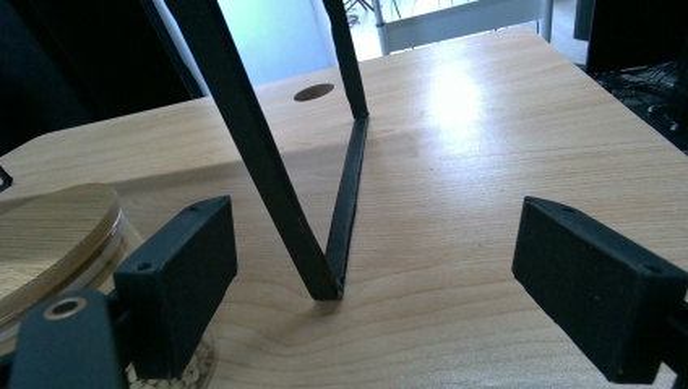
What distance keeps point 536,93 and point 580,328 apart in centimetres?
25.4

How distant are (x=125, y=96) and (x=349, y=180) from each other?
5.168 ft

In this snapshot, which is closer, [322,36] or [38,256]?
[38,256]

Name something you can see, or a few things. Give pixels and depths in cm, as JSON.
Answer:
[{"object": "black shelf leg", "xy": [325, 274], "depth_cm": 15.0}]

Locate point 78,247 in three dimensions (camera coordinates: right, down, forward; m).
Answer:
(-0.075, 0.015, 0.099)

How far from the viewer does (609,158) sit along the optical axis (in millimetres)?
197

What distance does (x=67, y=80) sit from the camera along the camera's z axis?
1394 millimetres

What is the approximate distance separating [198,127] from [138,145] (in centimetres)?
7.7

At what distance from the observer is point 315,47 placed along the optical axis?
1.71m

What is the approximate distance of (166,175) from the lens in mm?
331

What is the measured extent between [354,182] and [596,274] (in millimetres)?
174

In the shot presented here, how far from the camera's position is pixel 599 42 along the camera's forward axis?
1135 mm

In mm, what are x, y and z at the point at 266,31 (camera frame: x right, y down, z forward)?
(-362, -773, 1671)

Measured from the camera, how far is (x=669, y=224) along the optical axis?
153 mm

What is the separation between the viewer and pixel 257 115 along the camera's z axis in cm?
10.8

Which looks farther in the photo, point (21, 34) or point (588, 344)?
point (21, 34)

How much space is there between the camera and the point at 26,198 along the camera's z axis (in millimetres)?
381

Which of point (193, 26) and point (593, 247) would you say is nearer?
point (593, 247)
